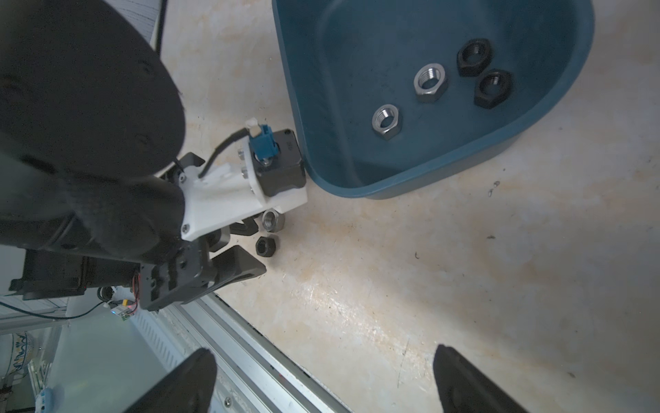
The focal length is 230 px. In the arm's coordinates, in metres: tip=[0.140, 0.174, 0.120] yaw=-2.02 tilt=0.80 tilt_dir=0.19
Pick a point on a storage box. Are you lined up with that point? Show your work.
Storage box: pixel (374, 42)
Spot straight below the gripper: (397, 306)
Error right in the picture ~ -0.012 m
Error up in the picture ~ 0.231 m
Picture right, in the arm's axes = (cos(yaw), sin(yaw)) = (cos(-2.02), sin(-2.02)) = (-0.434, -0.901)
Picture up, in the arm's axes = (-sin(yaw), cos(yaw)) = (0.901, -0.434)
Move = error right * picture right + error up * picture up = -0.012 * (-0.434, -0.901) + 0.231 * (0.901, -0.434) = (0.213, -0.089) m
Target = tip + move = (0.140, 0.174) + (0.213, -0.089) = (0.353, 0.085) m
Length of the move = sqrt(0.213**2 + (-0.089)**2) = 0.231 m
Lined up (within 0.02 m)? 0.231 >= 0.02, so no
